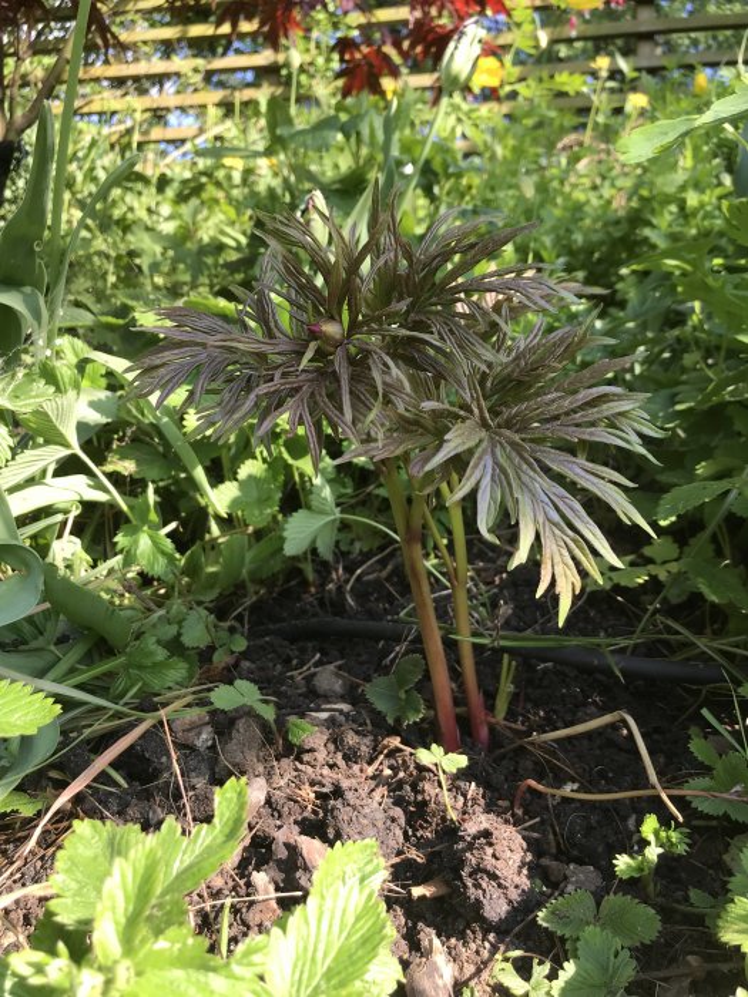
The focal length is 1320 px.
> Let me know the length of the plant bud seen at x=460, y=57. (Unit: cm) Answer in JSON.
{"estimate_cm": 5.8}
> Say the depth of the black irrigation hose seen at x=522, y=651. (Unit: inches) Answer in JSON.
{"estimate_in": 31.6}
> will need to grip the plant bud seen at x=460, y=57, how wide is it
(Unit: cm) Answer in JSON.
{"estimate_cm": 2.3}
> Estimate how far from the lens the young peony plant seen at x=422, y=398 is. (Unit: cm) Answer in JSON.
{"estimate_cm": 67.1}
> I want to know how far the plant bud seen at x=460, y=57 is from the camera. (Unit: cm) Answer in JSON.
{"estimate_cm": 95.3}
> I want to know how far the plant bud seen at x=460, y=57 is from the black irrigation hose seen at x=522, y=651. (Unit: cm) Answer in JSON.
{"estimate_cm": 43.9}
